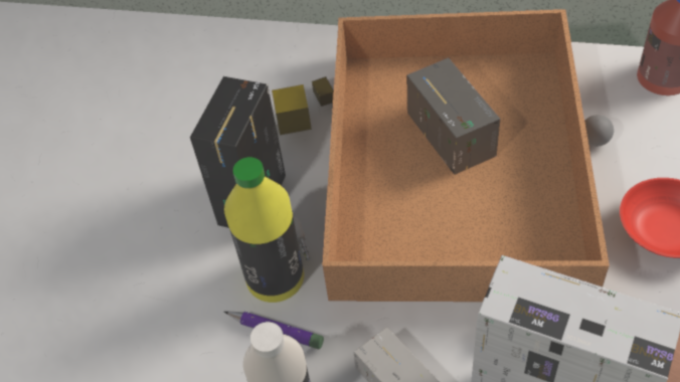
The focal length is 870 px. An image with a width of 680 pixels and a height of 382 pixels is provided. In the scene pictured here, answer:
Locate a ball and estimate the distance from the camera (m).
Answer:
(599, 130), 1.086 m

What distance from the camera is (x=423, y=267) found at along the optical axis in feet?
3.089

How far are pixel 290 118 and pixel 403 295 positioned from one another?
29.8cm

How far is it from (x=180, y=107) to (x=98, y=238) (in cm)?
23.4

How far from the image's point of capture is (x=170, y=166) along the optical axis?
3.771 ft

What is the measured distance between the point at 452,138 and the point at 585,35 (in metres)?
0.519

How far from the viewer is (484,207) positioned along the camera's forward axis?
106.8 cm

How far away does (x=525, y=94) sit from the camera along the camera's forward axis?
1.175m

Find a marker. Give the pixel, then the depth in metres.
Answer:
[287,329], 0.971 metres

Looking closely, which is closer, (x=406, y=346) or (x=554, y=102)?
(x=406, y=346)

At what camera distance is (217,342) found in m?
0.985

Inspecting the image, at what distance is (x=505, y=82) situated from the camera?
3.907ft

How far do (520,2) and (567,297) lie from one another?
796 mm

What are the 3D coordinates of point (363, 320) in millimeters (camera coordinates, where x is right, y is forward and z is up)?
(27, 989, -146)

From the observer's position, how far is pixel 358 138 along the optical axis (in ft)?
3.775

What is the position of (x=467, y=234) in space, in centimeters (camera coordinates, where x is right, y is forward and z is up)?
(15.1, 104.6, -5.2)

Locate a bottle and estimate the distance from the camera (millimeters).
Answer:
(279,381), 817 millimeters

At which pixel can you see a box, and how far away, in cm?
(453, 116), 106.5 cm

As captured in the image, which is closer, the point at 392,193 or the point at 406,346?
the point at 406,346

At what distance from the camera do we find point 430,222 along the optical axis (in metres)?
1.060
